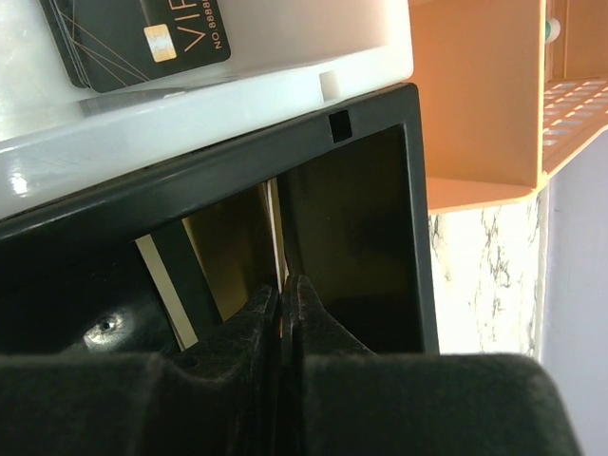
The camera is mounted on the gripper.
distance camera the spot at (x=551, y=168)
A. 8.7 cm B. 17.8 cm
B
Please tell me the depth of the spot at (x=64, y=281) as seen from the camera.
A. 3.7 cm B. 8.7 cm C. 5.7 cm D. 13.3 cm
D
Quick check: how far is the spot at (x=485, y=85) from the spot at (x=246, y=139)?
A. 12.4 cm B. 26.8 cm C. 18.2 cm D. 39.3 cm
A
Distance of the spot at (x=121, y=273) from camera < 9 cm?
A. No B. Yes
A
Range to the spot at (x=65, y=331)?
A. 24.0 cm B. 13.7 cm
B
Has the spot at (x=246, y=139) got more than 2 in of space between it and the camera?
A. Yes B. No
A
